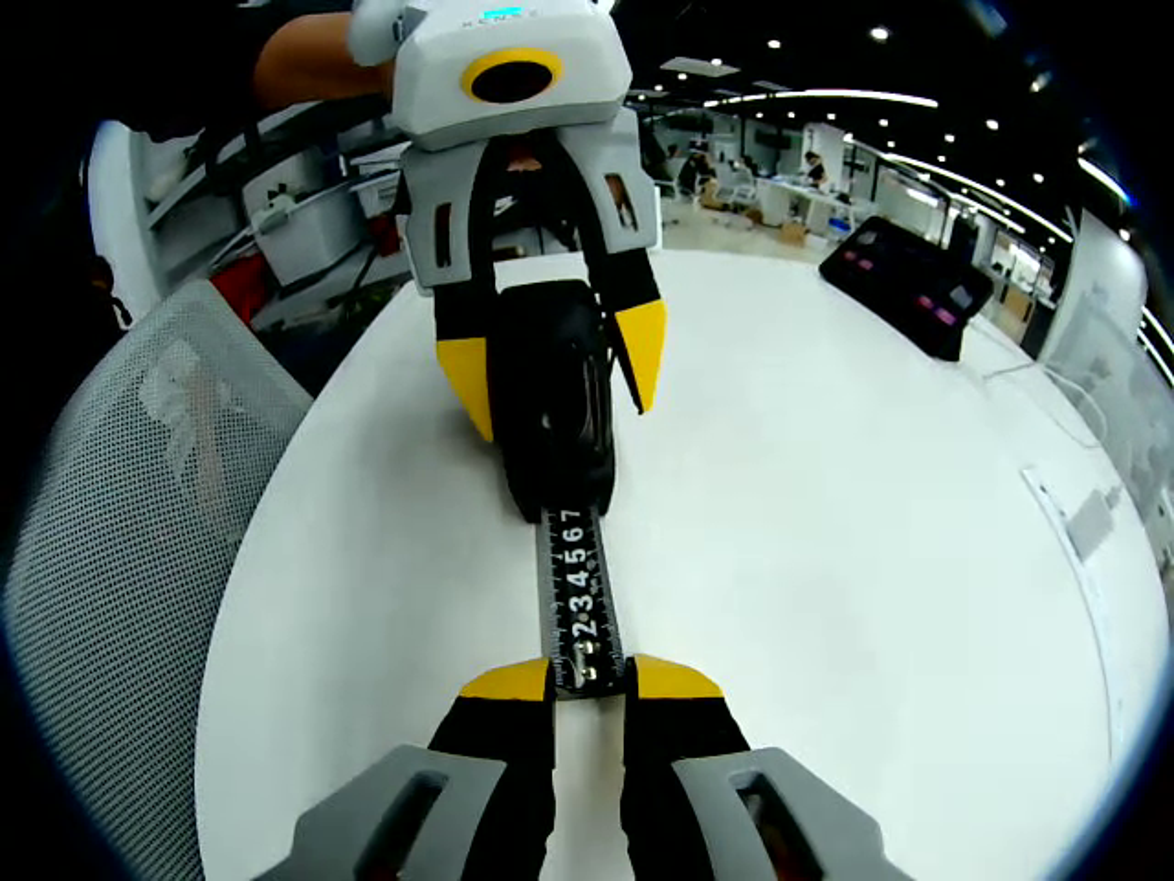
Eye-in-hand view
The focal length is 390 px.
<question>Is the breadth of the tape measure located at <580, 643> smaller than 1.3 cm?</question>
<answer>No.</answer>
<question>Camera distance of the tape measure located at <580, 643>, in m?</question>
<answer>0.120</answer>
